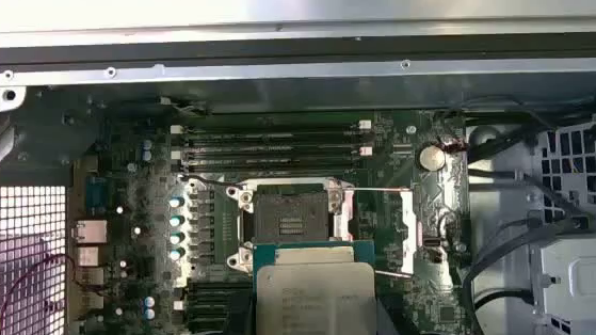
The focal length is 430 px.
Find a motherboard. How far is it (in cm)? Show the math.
Position in the image: (188, 188)
Edge pixels: (77, 231), (468, 224)
Span in the image = sqrt((468 - 77)**2 + (231 - 224)**2) = 391 px
Real span ~ 30.1 cm
Depth = focal length * real span / span in the image = 430 * 30.1 / 391 = 33.1 cm
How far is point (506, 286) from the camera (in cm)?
34.4
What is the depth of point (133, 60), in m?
0.20
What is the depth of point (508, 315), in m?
0.34
